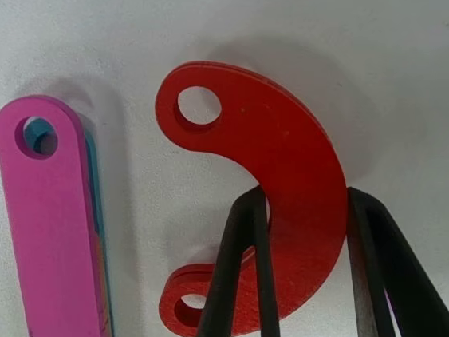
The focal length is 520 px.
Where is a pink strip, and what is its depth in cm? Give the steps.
Pixel: (57, 295)
Endpoints: (24, 308), (107, 294)
Size in the image = √((107 − 24)² + (308 − 294)²) = 84 px
Actual size ≈ 2.2 cm
Distance from the camera = focal length × actual size / size in the image = 520 × 2.2 / 84 = 13.6 cm
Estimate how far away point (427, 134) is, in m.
0.126
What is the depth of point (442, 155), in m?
0.128
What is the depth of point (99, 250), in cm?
13.1
